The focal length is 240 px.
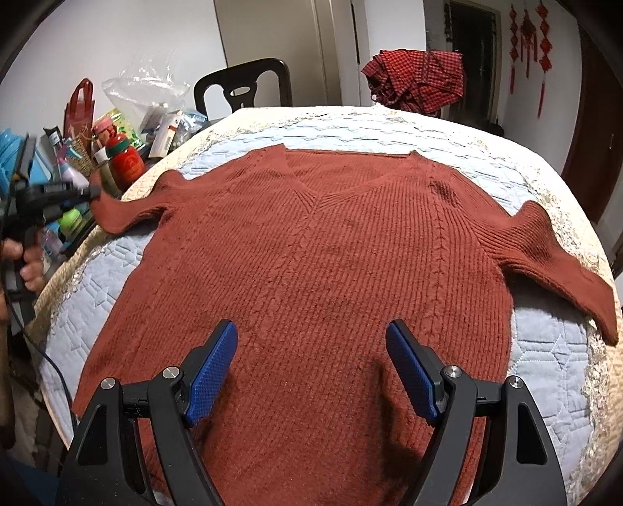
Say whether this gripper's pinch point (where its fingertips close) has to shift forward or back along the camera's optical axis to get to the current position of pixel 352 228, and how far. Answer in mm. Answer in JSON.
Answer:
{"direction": "forward", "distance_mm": 52}

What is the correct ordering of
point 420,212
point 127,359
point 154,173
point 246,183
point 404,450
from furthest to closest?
point 154,173 > point 246,183 > point 420,212 > point 127,359 > point 404,450

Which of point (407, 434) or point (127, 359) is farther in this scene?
point (127, 359)

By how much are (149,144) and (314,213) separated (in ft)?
1.917

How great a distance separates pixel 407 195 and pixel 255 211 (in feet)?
0.470

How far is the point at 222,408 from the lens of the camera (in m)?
0.103

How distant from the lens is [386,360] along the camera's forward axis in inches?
4.48

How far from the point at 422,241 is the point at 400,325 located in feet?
0.292

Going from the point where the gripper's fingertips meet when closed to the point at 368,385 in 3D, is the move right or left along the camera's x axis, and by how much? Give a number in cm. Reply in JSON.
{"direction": "right", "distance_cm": 2.9}

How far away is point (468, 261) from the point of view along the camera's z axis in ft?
0.472

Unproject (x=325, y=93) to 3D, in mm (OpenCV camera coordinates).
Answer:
(68, -773, 883)

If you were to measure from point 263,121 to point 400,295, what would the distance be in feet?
1.574

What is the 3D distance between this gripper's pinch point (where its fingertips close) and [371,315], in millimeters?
35

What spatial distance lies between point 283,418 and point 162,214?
0.755 feet

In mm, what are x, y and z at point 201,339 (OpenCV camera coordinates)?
(-69, 50, 131)

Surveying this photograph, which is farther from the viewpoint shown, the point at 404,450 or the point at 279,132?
the point at 279,132

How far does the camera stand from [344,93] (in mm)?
881

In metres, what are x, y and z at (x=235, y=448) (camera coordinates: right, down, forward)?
(-0.039, 0.097, 0.087)

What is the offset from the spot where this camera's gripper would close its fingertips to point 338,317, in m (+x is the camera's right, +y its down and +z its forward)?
(0.015, -0.003, 0.005)

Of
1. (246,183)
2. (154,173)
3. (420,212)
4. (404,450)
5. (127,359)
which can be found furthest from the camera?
(154,173)

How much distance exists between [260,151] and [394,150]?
0.602ft

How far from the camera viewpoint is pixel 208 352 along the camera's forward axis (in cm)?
8.2

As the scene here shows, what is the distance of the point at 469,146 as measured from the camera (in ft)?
0.949

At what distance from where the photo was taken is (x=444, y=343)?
112 millimetres

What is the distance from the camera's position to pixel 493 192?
0.205 meters

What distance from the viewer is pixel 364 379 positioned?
0.356ft

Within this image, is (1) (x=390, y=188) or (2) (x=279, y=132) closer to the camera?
(1) (x=390, y=188)
